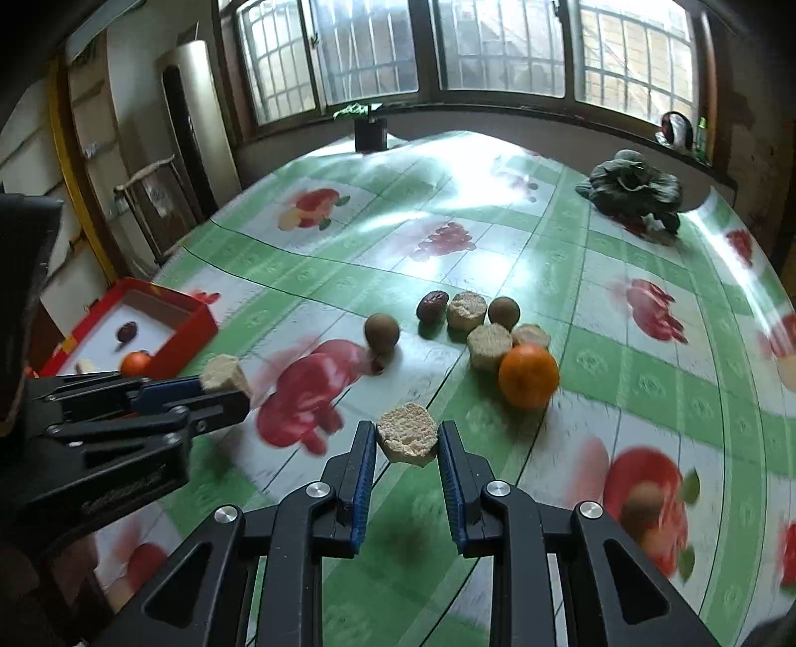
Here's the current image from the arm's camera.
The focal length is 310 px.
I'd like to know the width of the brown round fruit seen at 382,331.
Approximately 0.025 m.
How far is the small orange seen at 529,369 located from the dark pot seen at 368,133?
It's about 0.496 m.
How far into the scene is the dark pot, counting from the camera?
Looks like 0.429 m.
